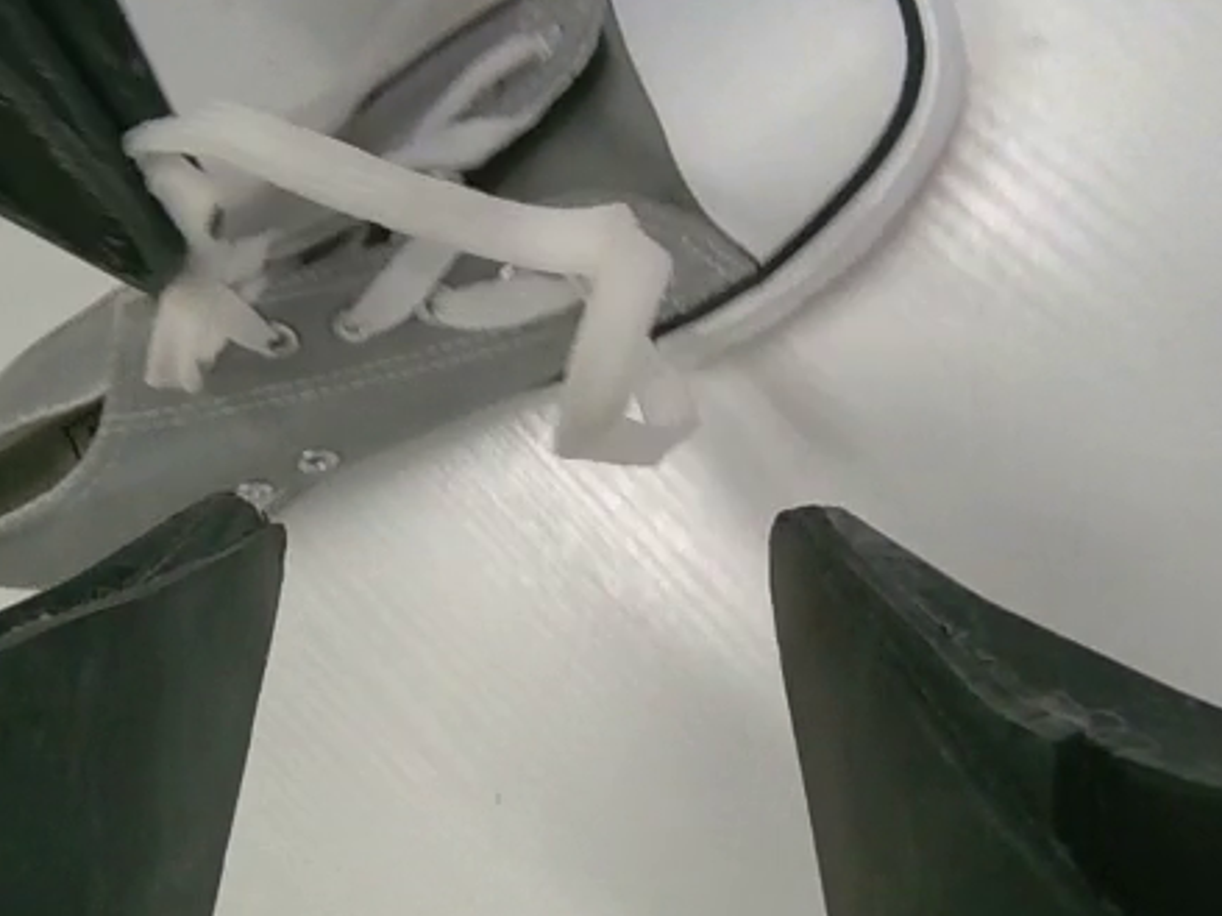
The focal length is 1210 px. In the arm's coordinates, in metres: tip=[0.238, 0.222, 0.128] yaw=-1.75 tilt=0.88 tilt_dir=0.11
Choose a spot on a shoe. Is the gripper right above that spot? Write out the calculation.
Shoe: pixel (535, 226)
Spot straight below the gripper: (712, 434)
Error right in the image ≈ -0.002 m
Error up in the image ≈ 0.038 m
Image right, in the arm's axes = (cos(yaw), sin(yaw)) = (cos(-1.75), sin(-1.75)) = (-0.178, -0.984)
Image up, in the arm's axes = (-sin(yaw), cos(yaw)) = (0.984, -0.178)
Move = error right * image right + error up * image up = -0.002 * (-0.178, -0.984) + 0.038 * (0.984, -0.178) = (0.038, -0.005) m
New position = tip + move = (0.238, 0.222) + (0.038, -0.005) = (0.276, 0.217) m
Distance to move = sqrt(0.038^2 + (-0.005)^2) = 0.038 m
Lined up (within 0.02 m)? 0.038 >= 0.02, so no
